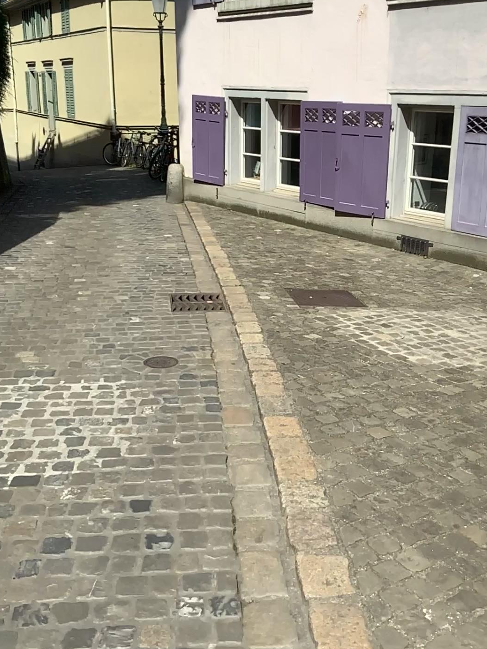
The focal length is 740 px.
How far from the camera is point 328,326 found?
4.70 meters

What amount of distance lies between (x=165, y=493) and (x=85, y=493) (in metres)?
0.28

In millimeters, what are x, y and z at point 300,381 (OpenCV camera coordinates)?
(286, 284, 3685)

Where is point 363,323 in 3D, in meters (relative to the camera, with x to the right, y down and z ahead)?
(0.78, -0.01, 4.81)

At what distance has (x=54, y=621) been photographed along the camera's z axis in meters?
2.01

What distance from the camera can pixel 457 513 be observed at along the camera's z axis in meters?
2.54

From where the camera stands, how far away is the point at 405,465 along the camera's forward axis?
112 inches

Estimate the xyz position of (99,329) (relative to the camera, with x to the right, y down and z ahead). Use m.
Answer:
(-0.90, 0.03, 4.70)

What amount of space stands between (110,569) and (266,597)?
473 mm

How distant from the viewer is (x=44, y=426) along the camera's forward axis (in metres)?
3.19

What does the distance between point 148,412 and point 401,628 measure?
1675 mm

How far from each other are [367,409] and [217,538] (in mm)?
1194

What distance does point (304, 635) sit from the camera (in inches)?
77.7

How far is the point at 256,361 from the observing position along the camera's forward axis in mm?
4037

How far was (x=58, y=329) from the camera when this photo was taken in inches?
185

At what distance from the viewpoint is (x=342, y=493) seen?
262 cm
